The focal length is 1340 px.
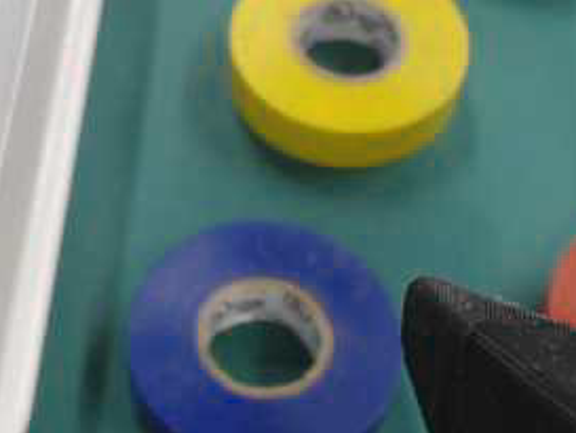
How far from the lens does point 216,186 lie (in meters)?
0.410

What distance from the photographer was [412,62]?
420 mm

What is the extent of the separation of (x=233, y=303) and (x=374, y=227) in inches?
2.25

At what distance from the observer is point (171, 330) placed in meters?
0.361

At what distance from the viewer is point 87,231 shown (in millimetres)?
396

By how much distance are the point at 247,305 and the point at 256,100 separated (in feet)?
0.225

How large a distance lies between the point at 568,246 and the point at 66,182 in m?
0.153

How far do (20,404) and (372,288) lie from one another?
4.22 inches

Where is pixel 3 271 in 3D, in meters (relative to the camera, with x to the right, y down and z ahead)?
(-0.078, 0.015, 0.365)

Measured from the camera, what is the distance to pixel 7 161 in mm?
402

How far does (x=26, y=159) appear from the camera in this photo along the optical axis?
1.252 ft

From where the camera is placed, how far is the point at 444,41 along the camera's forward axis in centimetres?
42.6

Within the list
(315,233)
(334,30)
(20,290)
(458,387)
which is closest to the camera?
(458,387)

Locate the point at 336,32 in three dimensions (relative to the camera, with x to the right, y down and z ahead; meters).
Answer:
(0.016, -0.060, 0.442)

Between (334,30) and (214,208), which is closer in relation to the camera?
(214,208)

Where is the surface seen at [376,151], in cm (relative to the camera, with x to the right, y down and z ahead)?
(2.7, -2.0, 41.2)

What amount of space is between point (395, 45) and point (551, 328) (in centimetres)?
29.5

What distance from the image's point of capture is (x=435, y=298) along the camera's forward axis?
15.1cm

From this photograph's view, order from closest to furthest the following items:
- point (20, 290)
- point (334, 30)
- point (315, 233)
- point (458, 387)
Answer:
1. point (458, 387)
2. point (20, 290)
3. point (315, 233)
4. point (334, 30)

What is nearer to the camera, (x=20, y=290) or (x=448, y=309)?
(x=448, y=309)

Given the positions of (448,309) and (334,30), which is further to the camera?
(334,30)

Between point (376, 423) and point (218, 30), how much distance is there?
0.155m

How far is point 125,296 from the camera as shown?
0.385 metres
